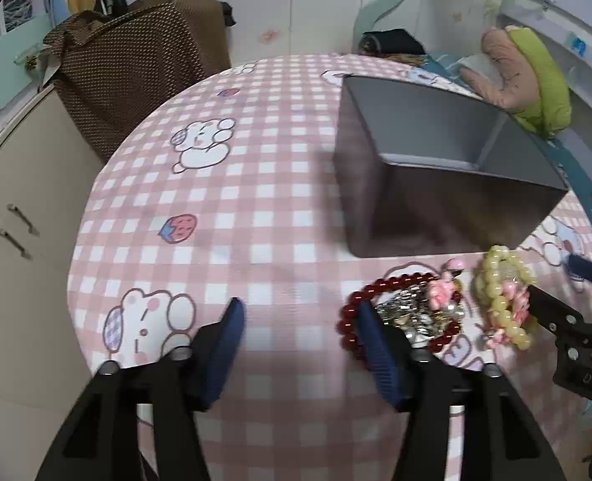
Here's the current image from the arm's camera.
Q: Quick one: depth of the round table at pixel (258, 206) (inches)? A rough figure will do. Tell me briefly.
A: That's 6 inches.
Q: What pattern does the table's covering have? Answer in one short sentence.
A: It has a pink and white gingham check with cartoon animal faces and small hearts or strawberries.
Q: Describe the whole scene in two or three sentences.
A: A table with a pink and white checked cover holds a dark grey open-topped box and some beaded jewellery, one piece with dark red beads and another with pale yellow beads. Black gripper fingers reach in from the bottom edge. Behind the table are pale cabinets, a brown dotted item and some soft things in pink and green.
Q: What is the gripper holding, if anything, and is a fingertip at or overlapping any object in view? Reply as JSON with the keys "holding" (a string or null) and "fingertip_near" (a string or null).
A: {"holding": null, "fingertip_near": "dark red beaded jewellery"}
